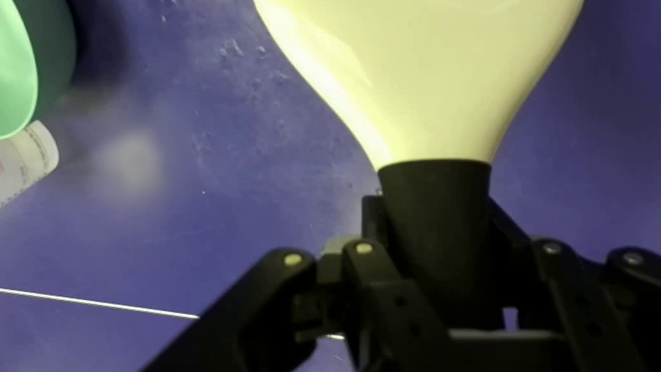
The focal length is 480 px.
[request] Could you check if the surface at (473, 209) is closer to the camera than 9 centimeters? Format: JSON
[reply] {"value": false}
